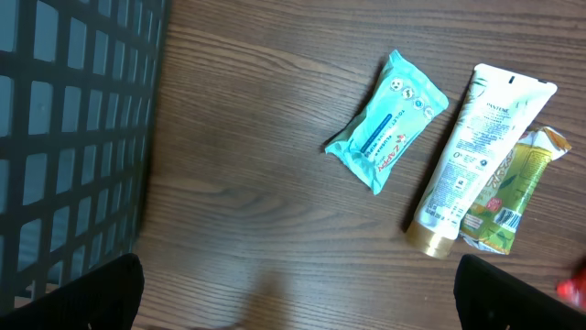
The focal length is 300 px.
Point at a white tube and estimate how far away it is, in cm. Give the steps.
Position in the image: (507, 96)
Endpoints: (409, 240), (518, 74)
Size in pixels = sqrt((518 - 409)**2 + (240 - 74)**2) = 199 px
Real size ~ 21.0 cm
Depth = focal length * real size / size in pixels = 300 * 21.0 / 199 = 31.7 cm
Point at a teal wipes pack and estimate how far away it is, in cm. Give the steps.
Position in the image: (369, 146)
Endpoints: (349, 168), (423, 74)
Size in pixels = sqrt((423 - 349)**2 + (168 - 74)**2) = 120 px
Real size ~ 12.3 cm
Depth = focal length * real size / size in pixels = 300 * 12.3 / 120 = 30.8 cm
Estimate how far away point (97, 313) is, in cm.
7.6
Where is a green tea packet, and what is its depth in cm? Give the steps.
Position in the image: (491, 221)
Endpoints: (479, 248), (549, 127)
Size in pixels = sqrt((549 - 479)**2 + (248 - 127)**2) = 140 px
Real size ~ 13.9 cm
Depth = focal length * real size / size in pixels = 300 * 13.9 / 140 = 29.8 cm
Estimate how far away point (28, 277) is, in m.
0.162
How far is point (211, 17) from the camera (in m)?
0.320
